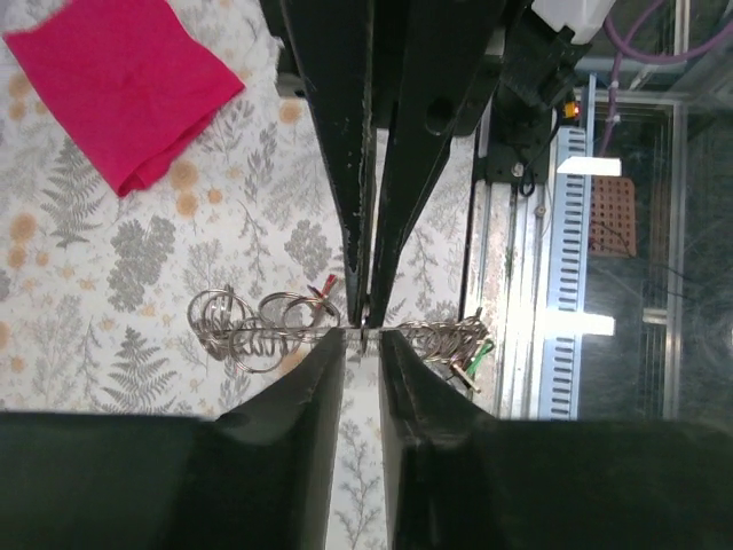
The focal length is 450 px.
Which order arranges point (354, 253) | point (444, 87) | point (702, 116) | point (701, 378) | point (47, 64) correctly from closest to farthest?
point (444, 87) < point (354, 253) < point (701, 378) < point (702, 116) < point (47, 64)

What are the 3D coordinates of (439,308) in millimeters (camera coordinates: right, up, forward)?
(79, -31, 509)

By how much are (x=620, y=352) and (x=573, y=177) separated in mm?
203

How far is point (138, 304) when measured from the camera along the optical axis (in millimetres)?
557

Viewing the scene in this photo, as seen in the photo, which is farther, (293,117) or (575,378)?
(293,117)

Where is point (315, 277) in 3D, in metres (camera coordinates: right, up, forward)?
(-0.064, 0.004, 0.533)

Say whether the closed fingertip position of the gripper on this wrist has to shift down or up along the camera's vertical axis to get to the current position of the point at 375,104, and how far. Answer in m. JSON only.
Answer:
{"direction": "up", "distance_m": 0.065}

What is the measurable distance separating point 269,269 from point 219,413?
0.47 meters

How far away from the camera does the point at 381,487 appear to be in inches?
19.22

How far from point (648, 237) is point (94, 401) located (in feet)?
2.24

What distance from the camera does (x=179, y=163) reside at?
57.9 centimetres

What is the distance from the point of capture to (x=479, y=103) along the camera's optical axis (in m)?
0.15

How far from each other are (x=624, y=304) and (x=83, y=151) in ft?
2.32

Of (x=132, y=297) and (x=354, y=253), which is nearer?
(x=354, y=253)

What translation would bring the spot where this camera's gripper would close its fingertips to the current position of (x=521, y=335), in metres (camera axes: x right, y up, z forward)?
(0.172, -0.041, 0.343)

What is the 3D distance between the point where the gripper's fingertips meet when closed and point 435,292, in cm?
37.1

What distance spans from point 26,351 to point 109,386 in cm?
12.9

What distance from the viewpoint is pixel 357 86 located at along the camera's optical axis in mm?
109

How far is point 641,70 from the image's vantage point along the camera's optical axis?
20.50 inches

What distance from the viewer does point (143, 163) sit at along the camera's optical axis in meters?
0.56

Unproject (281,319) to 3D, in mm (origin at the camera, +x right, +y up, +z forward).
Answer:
(-105, -45, 531)

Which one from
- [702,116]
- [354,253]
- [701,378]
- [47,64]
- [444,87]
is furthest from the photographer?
[47,64]

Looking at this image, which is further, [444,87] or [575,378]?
[575,378]

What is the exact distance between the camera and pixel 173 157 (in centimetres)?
57.5

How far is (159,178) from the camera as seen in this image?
57.7 centimetres

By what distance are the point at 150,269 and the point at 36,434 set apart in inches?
23.01

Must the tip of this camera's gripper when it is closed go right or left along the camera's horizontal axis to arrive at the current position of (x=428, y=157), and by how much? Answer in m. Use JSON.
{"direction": "right", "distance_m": 0.020}
